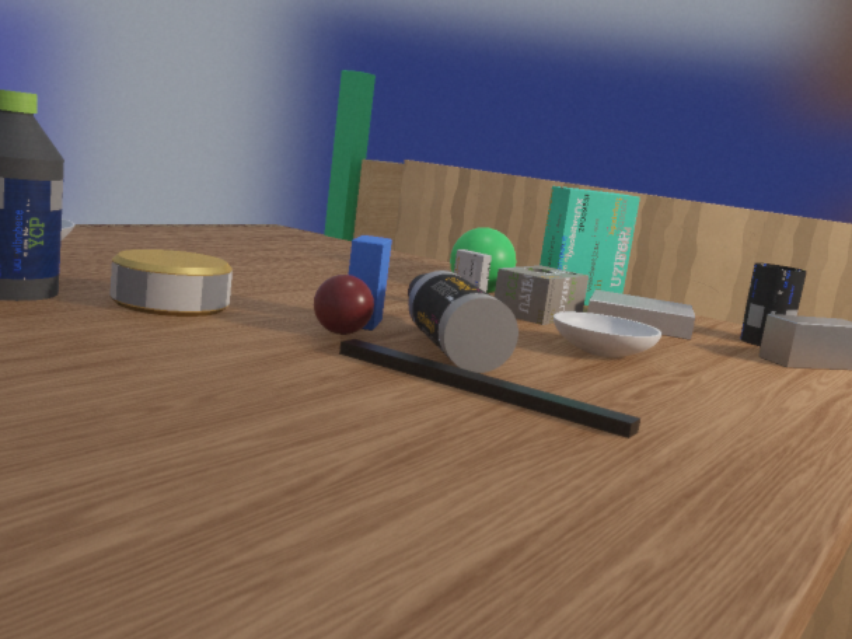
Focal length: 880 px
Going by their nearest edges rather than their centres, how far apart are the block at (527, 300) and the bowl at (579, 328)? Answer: approx. 5.0 centimetres
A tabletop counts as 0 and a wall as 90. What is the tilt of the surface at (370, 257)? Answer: approx. 90°
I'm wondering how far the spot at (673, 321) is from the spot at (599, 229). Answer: approx. 14.6 centimetres
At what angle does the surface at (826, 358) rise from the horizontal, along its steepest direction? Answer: approx. 90°
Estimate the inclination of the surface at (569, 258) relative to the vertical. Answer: approx. 0°
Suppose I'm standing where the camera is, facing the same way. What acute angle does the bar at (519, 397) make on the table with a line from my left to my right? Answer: approx. 32°
